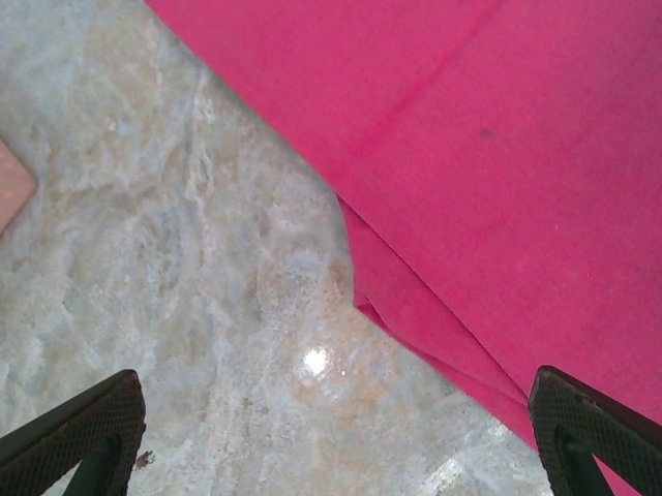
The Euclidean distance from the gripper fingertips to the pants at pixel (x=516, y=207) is 0.178 metres.
